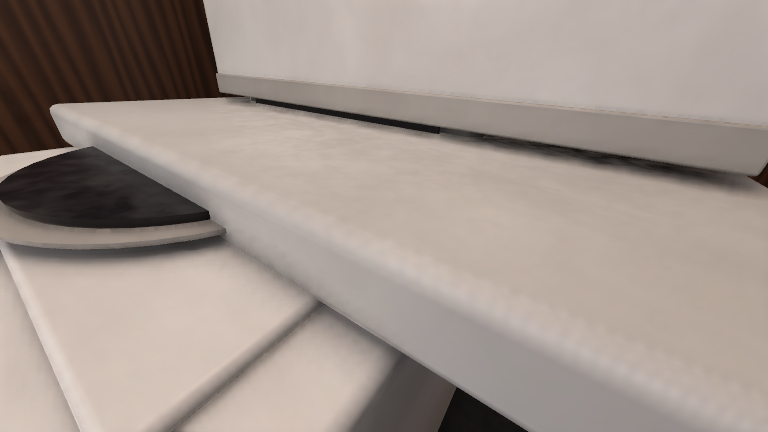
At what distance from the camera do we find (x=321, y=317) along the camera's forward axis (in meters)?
0.263

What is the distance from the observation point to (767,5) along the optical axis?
11.73 inches

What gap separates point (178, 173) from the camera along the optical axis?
349mm

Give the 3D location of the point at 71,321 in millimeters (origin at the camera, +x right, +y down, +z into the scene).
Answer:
(-262, 88, 227)

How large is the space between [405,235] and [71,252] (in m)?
0.381

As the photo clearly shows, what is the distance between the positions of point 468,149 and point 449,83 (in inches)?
5.46

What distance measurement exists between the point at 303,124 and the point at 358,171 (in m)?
0.334

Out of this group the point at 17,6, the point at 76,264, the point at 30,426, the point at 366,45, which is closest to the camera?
the point at 30,426

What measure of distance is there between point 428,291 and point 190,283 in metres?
0.243

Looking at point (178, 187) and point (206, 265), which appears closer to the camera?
point (206, 265)

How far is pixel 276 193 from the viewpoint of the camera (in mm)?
272

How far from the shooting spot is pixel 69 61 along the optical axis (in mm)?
819

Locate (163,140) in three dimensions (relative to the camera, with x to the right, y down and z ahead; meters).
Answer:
(-0.346, -0.118, 0.425)

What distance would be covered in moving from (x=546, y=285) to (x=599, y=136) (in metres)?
0.371

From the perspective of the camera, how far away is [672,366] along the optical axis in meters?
0.127

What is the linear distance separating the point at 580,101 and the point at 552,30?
113 mm

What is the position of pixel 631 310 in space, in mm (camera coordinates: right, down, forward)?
(142, 54, 156)

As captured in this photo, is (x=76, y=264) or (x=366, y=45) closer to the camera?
(x=76, y=264)

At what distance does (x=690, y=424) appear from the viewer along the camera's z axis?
12.0cm

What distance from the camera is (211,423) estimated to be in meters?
0.181

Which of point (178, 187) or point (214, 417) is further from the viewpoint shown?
point (178, 187)

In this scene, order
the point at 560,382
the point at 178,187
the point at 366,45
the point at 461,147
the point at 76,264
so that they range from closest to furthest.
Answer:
the point at 560,382, the point at 76,264, the point at 178,187, the point at 461,147, the point at 366,45

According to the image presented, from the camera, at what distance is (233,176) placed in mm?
307
